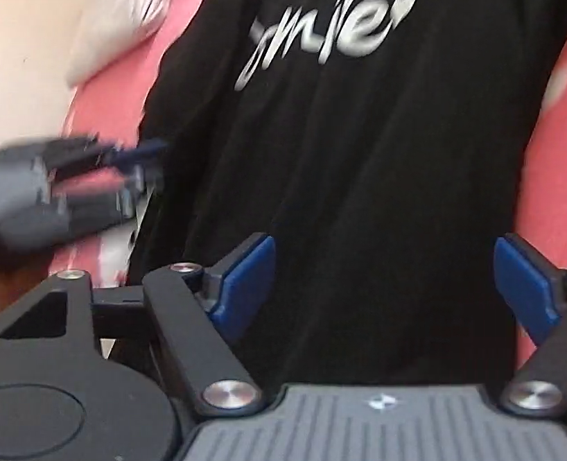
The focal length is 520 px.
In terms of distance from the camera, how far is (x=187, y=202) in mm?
361

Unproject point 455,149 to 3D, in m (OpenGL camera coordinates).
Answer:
(0.073, 0.034, -0.211)

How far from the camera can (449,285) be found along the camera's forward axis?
196 millimetres

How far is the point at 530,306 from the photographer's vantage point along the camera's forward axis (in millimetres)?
96

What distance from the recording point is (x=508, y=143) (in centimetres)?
19.6

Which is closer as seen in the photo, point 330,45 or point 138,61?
point 330,45

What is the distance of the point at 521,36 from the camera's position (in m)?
0.195

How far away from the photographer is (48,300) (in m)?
0.086

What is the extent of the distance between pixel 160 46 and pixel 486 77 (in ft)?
1.236

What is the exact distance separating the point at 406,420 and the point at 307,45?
0.954 feet

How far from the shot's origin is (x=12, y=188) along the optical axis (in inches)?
11.34

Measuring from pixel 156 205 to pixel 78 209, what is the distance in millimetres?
95

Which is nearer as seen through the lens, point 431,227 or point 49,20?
point 431,227

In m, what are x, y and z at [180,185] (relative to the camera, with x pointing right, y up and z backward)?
(-0.074, 0.030, -0.364)

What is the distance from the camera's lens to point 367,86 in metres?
0.265

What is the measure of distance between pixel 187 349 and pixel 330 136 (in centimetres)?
21.1

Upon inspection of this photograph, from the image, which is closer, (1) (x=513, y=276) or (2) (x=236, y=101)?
(1) (x=513, y=276)

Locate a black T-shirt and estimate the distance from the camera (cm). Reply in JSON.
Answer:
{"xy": [374, 110], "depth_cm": 25.5}
